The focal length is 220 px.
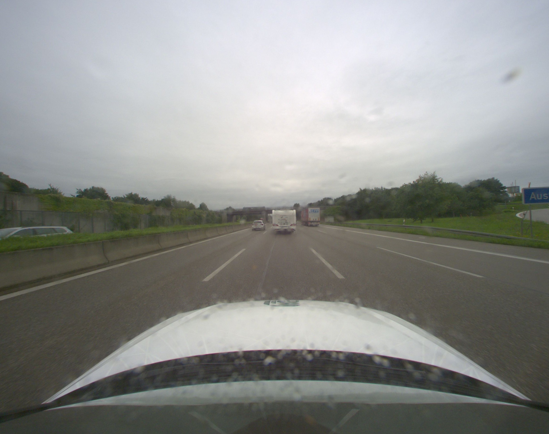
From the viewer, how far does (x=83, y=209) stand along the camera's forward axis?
3640 cm

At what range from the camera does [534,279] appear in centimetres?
500

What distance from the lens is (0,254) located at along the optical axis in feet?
16.9

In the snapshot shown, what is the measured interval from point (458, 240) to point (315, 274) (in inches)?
515

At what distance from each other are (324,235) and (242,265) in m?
13.5

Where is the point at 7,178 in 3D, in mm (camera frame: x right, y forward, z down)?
(-87225, 72791, -12426)

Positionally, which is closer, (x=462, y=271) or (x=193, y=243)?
(x=462, y=271)

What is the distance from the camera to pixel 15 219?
2729 centimetres

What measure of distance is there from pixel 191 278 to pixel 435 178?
49354mm

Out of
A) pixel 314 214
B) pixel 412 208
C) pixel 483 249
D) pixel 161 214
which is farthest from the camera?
pixel 161 214

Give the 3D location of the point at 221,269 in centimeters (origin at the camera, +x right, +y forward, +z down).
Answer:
(-164, 677, 162)

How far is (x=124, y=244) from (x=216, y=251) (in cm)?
371

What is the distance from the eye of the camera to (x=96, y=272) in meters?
6.65

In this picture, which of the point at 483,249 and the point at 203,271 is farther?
the point at 483,249

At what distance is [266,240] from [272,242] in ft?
4.99

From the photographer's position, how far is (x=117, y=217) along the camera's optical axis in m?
42.8

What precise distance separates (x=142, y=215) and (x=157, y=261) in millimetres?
50328

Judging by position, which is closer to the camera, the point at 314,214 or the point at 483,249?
the point at 483,249

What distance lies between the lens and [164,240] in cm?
1207

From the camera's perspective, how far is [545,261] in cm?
693

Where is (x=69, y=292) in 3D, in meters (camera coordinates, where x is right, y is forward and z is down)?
(-4.38, 4.71, 1.60)

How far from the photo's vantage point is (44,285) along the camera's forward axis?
5.24 meters

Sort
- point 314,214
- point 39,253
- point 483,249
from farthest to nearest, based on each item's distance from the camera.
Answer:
point 314,214, point 483,249, point 39,253
